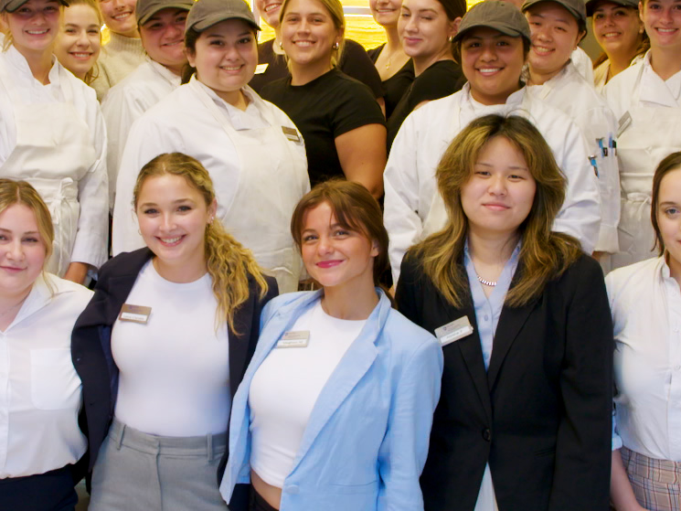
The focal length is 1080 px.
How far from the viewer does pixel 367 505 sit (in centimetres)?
239

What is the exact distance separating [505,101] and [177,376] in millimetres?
1126

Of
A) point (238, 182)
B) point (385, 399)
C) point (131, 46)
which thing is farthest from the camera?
point (131, 46)

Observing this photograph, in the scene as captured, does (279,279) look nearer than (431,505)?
No

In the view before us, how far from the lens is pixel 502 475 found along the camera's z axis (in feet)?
7.90

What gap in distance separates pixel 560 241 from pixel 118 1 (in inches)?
77.9

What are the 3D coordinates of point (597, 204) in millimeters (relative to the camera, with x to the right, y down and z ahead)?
(638, -130, 2747)

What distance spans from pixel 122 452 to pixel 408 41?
1.58m

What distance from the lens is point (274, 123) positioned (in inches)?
117

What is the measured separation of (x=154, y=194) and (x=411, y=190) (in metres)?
0.75

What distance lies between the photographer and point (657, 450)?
2462 mm

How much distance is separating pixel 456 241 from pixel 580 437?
19.7 inches

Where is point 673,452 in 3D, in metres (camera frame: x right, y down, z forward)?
(0.72, 0.43, 2.44)

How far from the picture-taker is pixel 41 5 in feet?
9.63

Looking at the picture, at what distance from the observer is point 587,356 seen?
7.82ft

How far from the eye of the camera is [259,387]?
7.91 ft

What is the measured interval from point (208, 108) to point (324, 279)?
0.75m

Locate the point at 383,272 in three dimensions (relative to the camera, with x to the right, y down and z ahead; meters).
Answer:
(0.11, 0.04, 2.79)

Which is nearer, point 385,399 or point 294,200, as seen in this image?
point 385,399

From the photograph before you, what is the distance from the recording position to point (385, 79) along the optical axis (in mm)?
3843

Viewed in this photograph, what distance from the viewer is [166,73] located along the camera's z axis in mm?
3343

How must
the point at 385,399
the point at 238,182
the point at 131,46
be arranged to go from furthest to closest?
1. the point at 131,46
2. the point at 238,182
3. the point at 385,399

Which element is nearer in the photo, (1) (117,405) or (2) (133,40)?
(1) (117,405)
